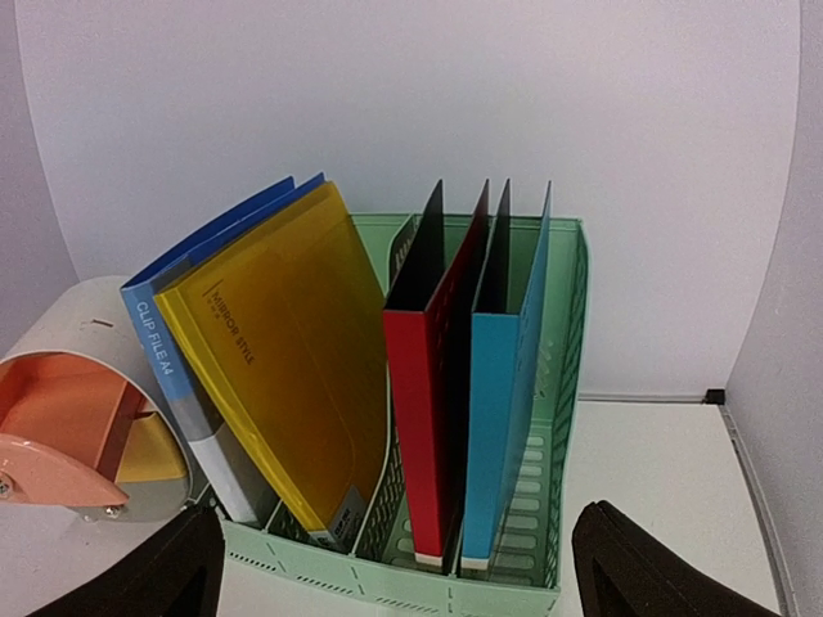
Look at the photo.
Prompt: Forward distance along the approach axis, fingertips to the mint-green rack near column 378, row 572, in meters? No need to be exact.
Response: 0.12 m

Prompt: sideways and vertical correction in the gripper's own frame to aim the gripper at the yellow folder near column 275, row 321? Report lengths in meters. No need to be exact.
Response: left 0.09 m, down 0.06 m

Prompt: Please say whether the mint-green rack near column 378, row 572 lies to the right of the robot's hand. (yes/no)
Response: no

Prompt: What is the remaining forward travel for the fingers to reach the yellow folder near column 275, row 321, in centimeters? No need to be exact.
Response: 21 cm

